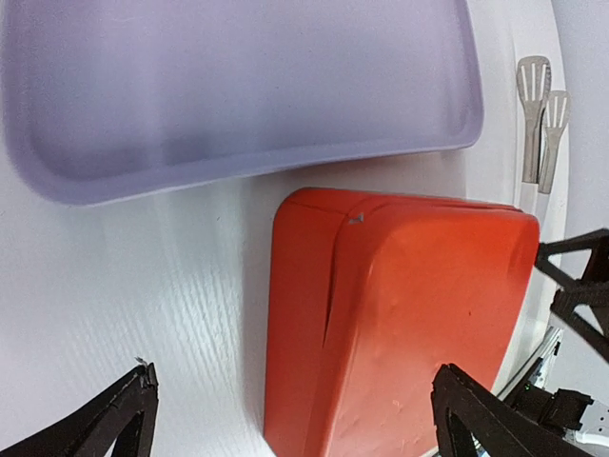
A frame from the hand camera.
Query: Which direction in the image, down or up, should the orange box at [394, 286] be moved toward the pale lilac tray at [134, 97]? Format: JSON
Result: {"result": "up"}
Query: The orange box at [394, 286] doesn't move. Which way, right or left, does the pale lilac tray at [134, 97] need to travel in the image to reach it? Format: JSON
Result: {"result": "right"}
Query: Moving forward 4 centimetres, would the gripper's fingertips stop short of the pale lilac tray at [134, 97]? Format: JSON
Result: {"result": true}
